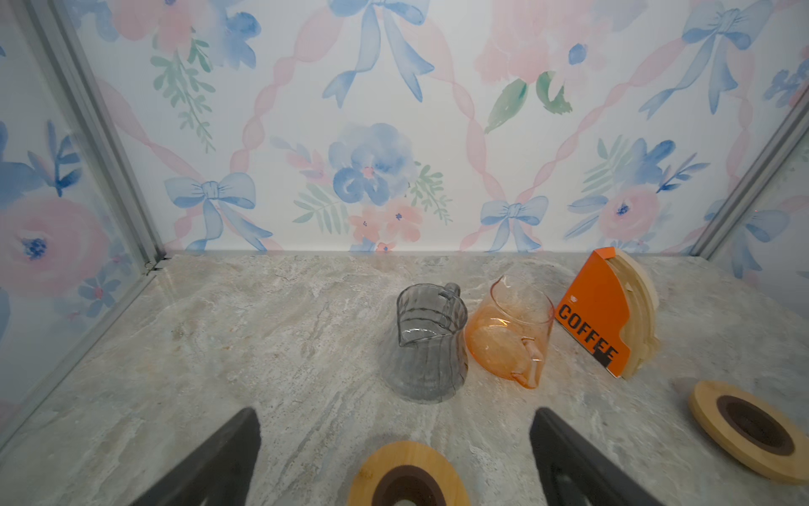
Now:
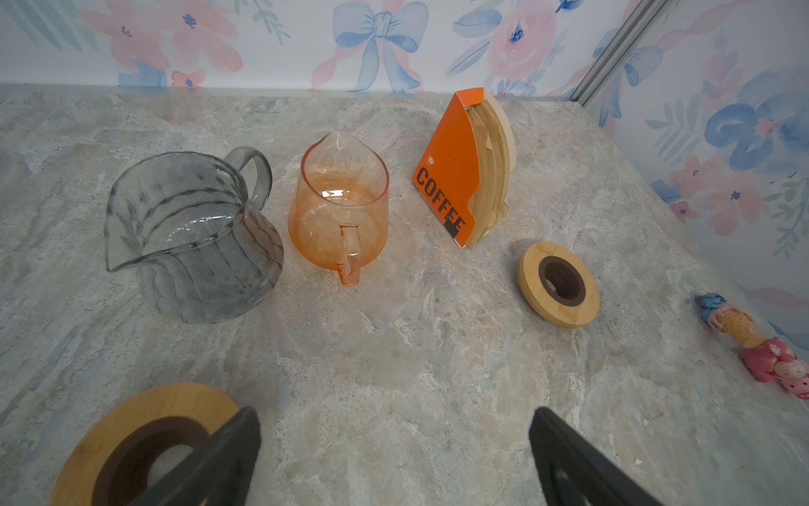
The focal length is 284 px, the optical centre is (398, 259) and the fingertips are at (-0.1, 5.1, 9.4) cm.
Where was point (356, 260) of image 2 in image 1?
[538, 365]
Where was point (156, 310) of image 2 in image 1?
[387, 388]
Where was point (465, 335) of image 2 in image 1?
[647, 466]
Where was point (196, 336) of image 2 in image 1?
[409, 414]
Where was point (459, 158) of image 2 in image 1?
[604, 296]
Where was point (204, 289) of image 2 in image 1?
[429, 373]
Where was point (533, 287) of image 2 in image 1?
[718, 426]
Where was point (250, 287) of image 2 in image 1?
[454, 379]
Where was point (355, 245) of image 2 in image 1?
[538, 353]
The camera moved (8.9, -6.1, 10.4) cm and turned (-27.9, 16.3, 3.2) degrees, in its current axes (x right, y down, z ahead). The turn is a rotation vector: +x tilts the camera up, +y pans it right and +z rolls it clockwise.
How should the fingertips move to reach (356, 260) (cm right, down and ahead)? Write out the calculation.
Match in image 1: (538, 365)
Lens distortion: small
Without the rotation = (538, 365) rotated by (27.9, -16.3, -3.2) degrees = (444, 214)
Parallax in x = 444 - 356 = 88 px
Pixels from centre = 444 - 398 = 46 px
Depth = (focal length * move right - pixels from centre * move ahead) / parallax = (284 * 8.9 - 46 * 10.4) / 88 = (2527.6 - 478.4) / 88 = 2049.2 / 88 = 23.3 cm
Right of the camera = (x - centre x) * depth / focal length = (356 - 398) * 23.3 / 284 = -3.4 cm
Down from the camera = (y - centre y) * depth / focal length = (260 - 259) * 23.3 / 284 = 0.1 cm
From the fingertips = (right, down, depth) - fingertips = (-3.4, 0.1, 23.3) - (-0.1, 5.1, 9.4) = (-3.3, -5.0, 13.9) cm
Would the fingertips close on that exact spot? no
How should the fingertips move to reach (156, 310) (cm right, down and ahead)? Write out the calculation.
Match in image 1: (387, 388)
Lens distortion: small
Without the rotation = (387, 388) rotated by (27.9, -16.3, -3.2) degrees = (310, 246)
Parallax in x = 310 - 156 = 154 px
Pixels from centre = 310 - 398 = -88 px
Depth = (focal length * move right - pixels from centre * move ahead) / parallax = (284 * 8.9 - (-88) * 10.4) / 154 = (2527.6 - (-915.2)) / 154 = 3442.8 / 154 = 22.4 cm
Right of the camera: about -19.1 cm
Down from the camera: about 3.8 cm
From the fingertips = (right, down, depth) - fingertips = (-19.1, 3.8, 22.4) - (-0.1, 5.1, 9.4) = (-19.0, -1.3, 13.0) cm
Would the fingertips close on that exact spot? no
